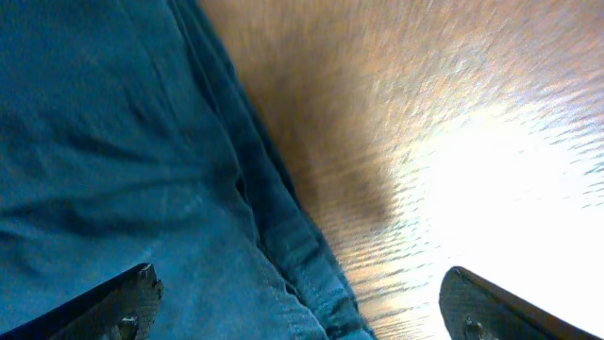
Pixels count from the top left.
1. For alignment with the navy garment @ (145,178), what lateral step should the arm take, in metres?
Approximately 0.061 metres left.
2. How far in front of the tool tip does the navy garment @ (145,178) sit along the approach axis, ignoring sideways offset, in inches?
It's 1.4 inches.
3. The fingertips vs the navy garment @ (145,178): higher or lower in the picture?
In the picture, the fingertips appear lower than the navy garment @ (145,178).
